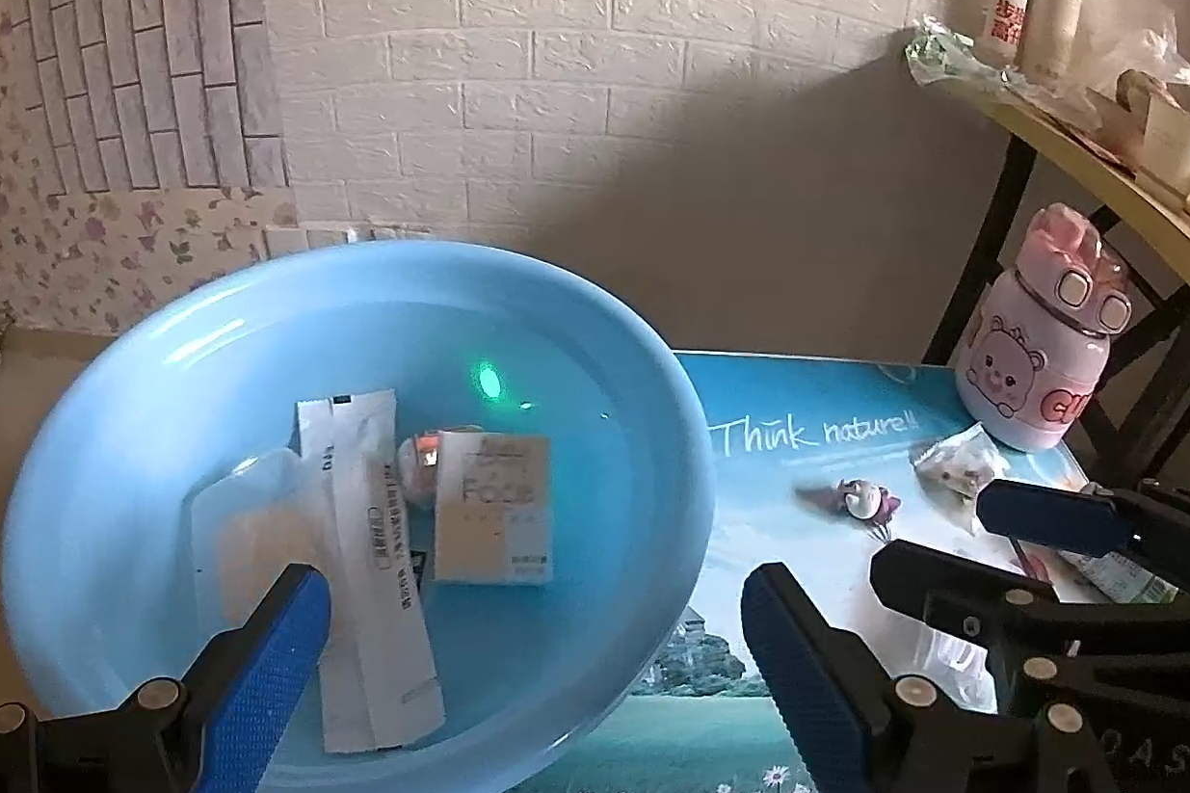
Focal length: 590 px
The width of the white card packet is 4.5 cm.
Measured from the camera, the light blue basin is 22.5 cm away.
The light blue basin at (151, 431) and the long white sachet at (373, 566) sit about 11.8 cm from each other.
